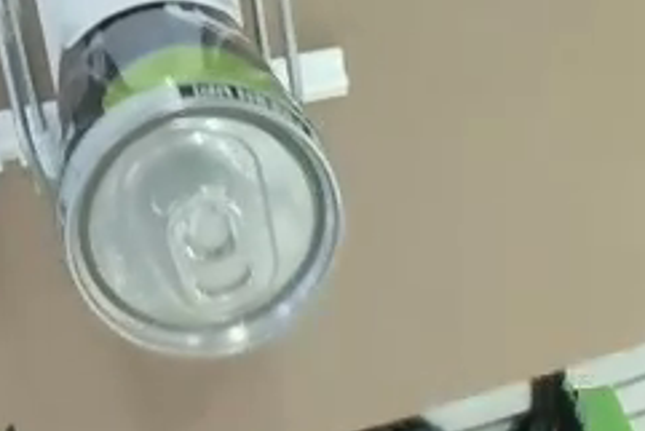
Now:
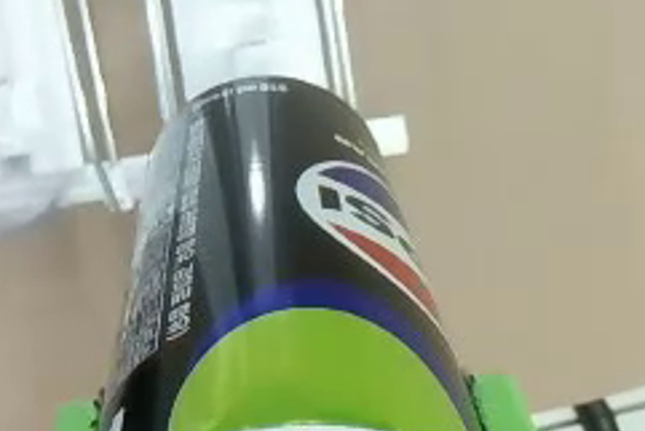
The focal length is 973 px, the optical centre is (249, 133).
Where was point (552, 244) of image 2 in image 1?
[525, 201]
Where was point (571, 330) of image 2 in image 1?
[540, 297]
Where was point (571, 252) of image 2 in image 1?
[547, 209]
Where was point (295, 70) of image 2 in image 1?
out of view
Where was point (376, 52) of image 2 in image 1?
out of view
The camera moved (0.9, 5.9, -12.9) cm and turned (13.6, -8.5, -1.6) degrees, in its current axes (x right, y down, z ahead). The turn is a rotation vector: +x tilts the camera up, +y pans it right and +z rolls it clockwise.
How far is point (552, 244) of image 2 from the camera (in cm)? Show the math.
Match in image 1: (525, 201)
Lens distortion: too large to triangulate
Depth ~ 46.1 cm
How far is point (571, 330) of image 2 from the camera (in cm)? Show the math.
Match in image 1: (540, 297)
Lens distortion: too large to triangulate
Depth ~ 46.7 cm
